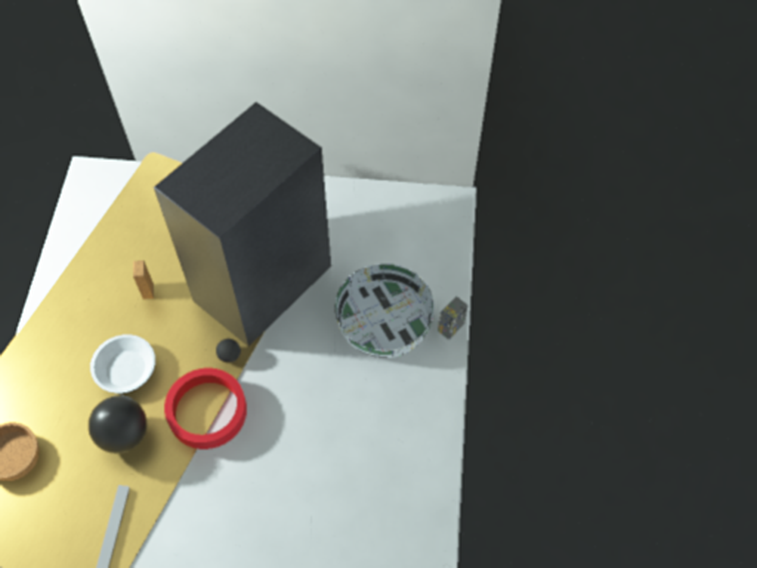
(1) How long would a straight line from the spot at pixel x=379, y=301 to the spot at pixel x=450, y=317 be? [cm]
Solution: 11.1 centimeters
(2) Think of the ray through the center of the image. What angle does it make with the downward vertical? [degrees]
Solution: 30 deg
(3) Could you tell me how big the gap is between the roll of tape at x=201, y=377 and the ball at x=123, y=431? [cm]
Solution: 2.1 centimeters
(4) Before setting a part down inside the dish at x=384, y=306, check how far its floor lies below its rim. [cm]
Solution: 3.3 centimeters
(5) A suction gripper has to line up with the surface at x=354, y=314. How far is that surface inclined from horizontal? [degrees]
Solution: 0 deg
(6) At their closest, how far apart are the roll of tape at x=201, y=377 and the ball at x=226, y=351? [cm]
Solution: 1.5 centimeters
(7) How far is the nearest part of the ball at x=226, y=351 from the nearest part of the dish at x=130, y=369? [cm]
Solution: 7.4 centimeters
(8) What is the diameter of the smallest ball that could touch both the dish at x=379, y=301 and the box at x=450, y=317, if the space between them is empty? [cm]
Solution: 0.7 centimeters
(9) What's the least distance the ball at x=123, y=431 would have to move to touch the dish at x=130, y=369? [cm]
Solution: 1.5 centimeters
